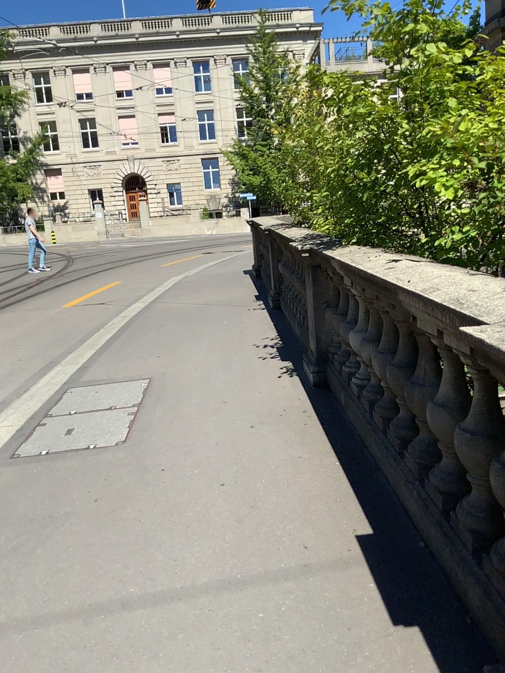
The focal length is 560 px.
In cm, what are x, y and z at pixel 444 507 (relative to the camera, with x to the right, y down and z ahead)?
(72, 65, 211)

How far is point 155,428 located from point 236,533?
4.66ft

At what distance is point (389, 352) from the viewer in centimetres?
284

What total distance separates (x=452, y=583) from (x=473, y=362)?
2.76 ft

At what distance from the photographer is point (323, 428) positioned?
11.3 feet

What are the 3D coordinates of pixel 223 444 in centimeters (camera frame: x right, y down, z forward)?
(-18, 66, 337)

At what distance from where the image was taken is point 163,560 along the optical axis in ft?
7.51

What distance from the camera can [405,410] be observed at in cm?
249

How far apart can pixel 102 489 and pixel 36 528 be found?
398mm

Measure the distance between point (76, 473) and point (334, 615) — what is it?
1797 millimetres

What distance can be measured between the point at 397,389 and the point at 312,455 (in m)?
0.80

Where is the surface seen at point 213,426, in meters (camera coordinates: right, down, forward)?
(-0.26, 0.60, 3.65)

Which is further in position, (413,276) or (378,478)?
(378,478)

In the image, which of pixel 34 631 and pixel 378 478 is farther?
pixel 378 478

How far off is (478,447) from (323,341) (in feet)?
7.73

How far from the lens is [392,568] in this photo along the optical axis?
6.91ft

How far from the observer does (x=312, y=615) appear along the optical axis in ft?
6.26

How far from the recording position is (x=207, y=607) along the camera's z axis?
1996 millimetres

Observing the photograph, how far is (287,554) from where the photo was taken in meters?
2.25

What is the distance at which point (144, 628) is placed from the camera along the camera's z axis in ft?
6.34
